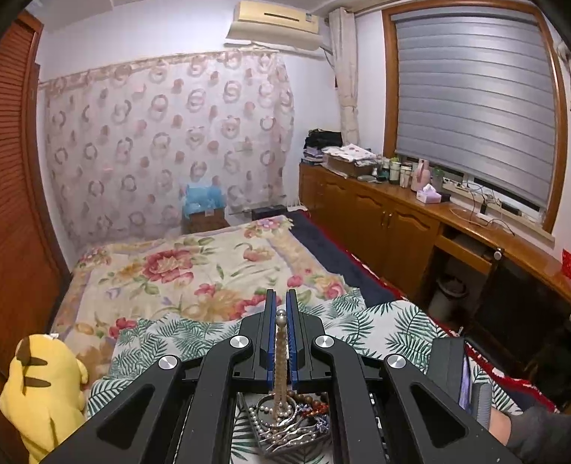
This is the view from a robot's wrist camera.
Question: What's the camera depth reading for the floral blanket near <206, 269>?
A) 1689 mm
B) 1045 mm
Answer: B

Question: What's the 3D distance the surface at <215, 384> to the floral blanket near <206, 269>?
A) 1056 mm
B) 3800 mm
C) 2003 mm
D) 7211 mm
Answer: A

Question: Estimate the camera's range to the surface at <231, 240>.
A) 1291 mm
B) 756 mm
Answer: A

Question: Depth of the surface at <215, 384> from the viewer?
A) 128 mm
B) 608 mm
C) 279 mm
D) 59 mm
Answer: D

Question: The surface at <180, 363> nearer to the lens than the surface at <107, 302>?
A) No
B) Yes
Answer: B

